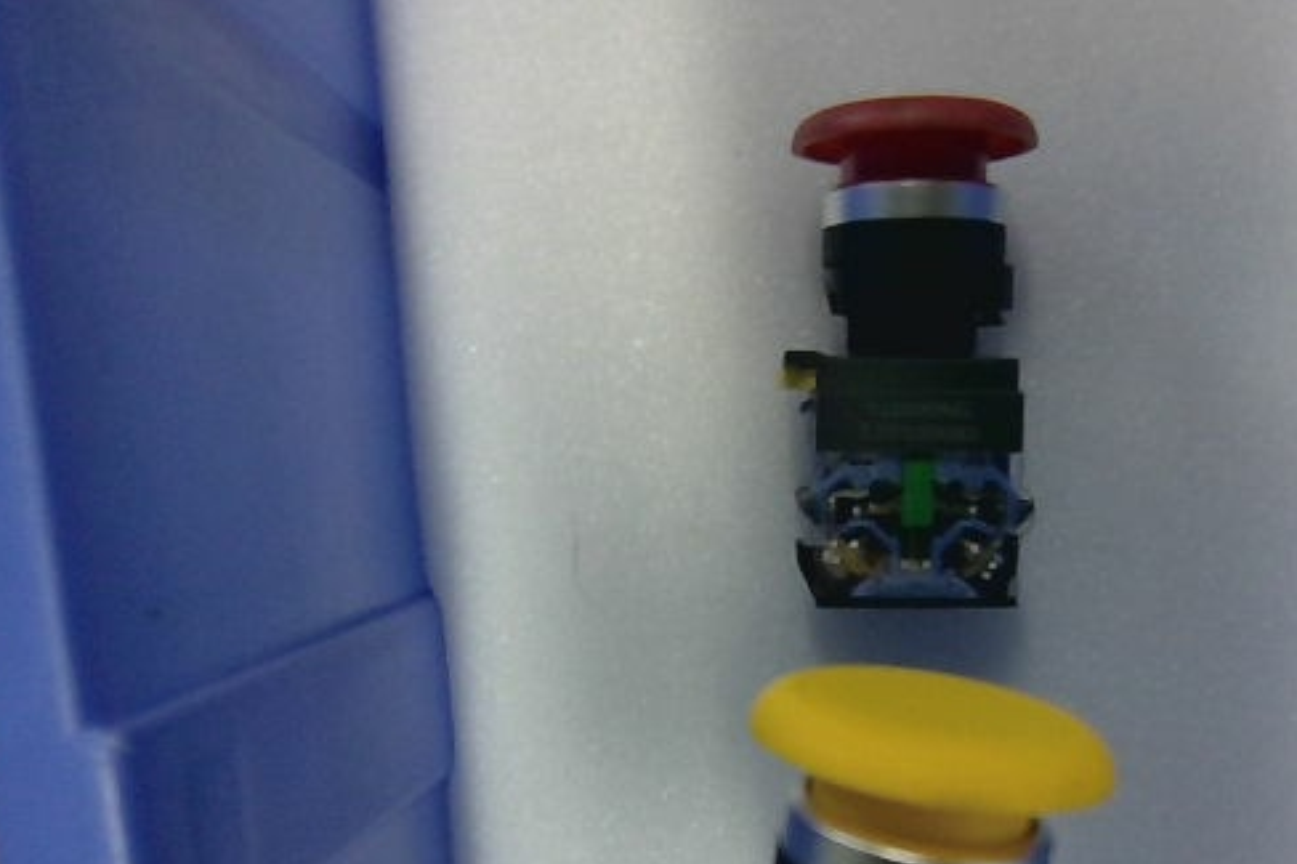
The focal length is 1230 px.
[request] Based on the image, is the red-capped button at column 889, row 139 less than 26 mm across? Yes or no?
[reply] yes
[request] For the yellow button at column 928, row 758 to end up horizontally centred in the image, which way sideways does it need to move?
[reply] left
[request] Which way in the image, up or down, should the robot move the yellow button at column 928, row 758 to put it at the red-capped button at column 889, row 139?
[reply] up
